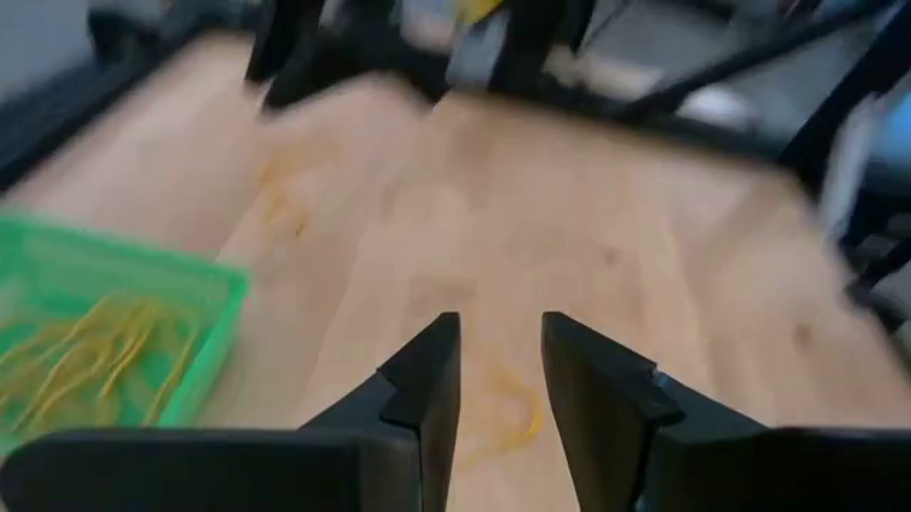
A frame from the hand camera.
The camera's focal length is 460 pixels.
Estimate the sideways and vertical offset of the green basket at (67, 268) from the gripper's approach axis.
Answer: 23.9 centimeters left; 4.0 centimeters down.
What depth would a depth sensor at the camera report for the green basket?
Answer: 26.6 centimeters.
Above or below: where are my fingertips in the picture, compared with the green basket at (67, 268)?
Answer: Below.
